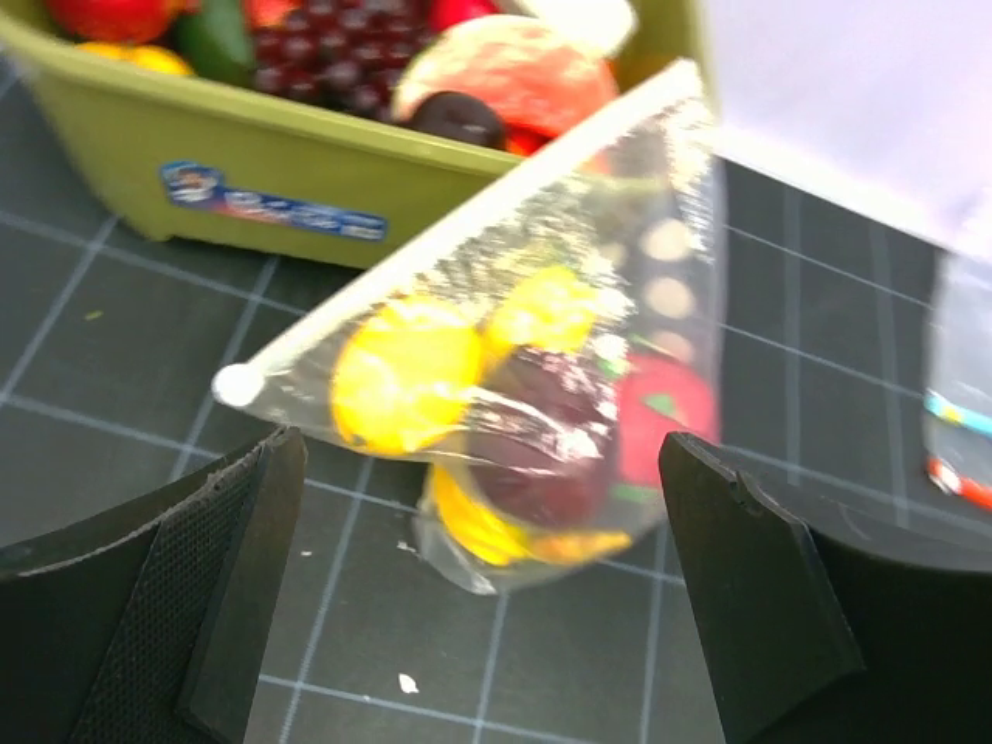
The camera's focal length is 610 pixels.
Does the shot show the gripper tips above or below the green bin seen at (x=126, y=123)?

below

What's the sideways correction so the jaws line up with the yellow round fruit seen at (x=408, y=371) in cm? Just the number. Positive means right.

-3.6

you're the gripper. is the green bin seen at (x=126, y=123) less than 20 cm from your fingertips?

no

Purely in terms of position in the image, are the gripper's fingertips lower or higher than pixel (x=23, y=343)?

lower

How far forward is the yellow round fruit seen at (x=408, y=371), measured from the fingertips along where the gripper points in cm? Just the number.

9.6

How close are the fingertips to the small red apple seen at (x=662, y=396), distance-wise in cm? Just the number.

22.2

